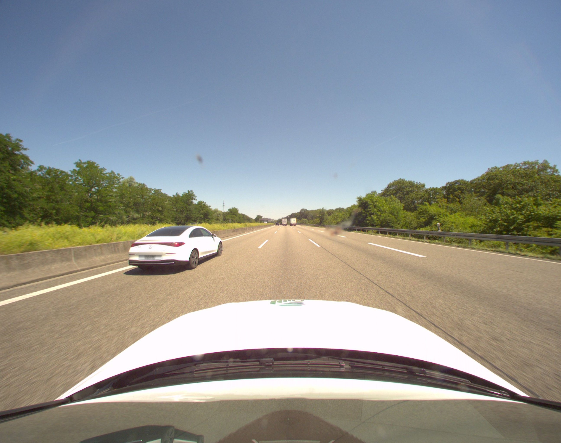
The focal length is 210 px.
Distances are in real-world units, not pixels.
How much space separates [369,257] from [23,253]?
11057 millimetres

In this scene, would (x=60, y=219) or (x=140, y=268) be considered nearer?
(x=140, y=268)

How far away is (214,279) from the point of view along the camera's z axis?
573cm

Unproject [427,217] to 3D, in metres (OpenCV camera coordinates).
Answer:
(13.31, -0.23, 19.53)

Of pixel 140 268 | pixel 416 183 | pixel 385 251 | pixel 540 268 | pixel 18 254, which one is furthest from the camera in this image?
pixel 416 183

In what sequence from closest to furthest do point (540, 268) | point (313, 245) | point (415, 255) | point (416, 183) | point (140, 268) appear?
point (140, 268) < point (540, 268) < point (415, 255) < point (313, 245) < point (416, 183)

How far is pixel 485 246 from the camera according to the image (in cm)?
1121

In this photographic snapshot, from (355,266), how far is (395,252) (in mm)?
4245

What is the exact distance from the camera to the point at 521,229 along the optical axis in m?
13.5

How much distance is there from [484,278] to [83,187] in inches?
1786

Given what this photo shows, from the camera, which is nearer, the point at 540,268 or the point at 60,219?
the point at 540,268

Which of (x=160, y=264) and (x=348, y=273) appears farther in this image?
(x=348, y=273)

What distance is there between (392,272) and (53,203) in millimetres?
45160

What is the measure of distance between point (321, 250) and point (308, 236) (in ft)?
33.1

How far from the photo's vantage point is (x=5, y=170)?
71.5 ft

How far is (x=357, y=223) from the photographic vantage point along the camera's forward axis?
3636 centimetres

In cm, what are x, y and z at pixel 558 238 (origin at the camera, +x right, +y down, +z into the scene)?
(1253, 82, 958)

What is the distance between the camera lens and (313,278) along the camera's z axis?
18.5 feet

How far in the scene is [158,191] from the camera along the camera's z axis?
170 ft

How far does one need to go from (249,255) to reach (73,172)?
43.9m

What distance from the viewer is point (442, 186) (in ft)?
207

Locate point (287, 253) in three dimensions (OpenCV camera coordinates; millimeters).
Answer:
(164, 1628, 10500)

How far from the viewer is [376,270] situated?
256 inches
